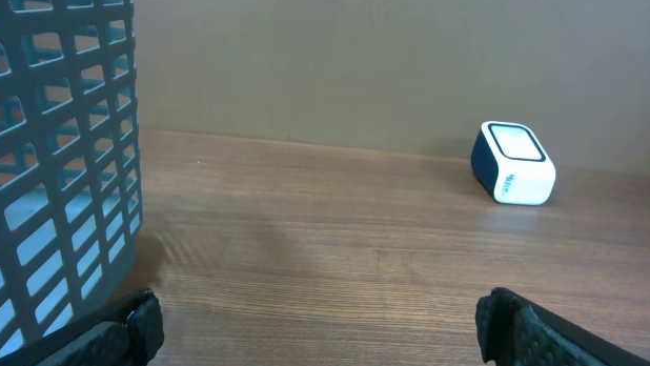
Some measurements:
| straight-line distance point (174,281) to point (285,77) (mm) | 375 |
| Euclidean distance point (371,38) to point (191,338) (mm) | 477 |
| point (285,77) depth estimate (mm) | 569 |
